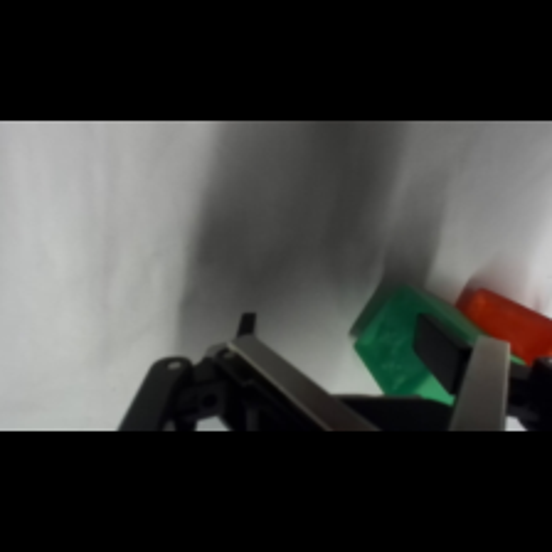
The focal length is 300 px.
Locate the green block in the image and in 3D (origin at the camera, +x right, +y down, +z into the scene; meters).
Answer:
(412, 348), at (0.070, 0.036, 0.155)

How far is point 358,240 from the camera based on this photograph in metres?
0.19

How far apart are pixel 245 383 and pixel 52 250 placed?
0.15 metres

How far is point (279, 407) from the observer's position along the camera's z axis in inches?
3.28

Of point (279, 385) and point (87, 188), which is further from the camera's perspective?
point (87, 188)

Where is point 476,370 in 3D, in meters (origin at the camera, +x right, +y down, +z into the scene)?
(0.060, 0.027, 0.089)

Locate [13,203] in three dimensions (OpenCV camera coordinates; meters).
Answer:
(-0.146, -0.042, 0.165)

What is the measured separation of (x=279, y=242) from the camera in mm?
184

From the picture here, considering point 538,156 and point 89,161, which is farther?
point 538,156

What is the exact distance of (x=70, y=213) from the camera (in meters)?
0.17

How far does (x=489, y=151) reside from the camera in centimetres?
17.9

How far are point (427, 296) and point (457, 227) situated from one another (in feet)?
0.18

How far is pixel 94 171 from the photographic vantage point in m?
0.16

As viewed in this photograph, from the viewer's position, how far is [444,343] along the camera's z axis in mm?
122

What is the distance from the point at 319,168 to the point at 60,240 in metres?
0.15

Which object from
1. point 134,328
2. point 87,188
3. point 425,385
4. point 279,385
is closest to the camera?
point 279,385

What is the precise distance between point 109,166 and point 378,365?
0.19 m

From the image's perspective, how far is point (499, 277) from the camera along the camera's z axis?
0.20 metres
